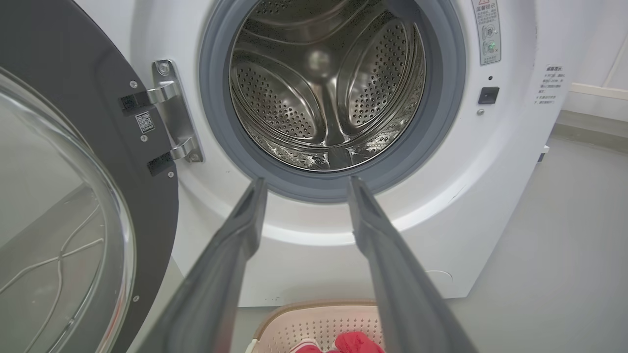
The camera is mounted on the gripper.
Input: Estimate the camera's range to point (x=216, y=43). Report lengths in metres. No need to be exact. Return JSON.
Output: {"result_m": 0.29}
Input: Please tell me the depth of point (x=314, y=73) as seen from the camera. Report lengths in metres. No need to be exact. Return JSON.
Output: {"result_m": 0.67}
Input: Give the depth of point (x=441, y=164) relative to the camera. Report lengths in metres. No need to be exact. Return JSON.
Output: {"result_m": 0.38}
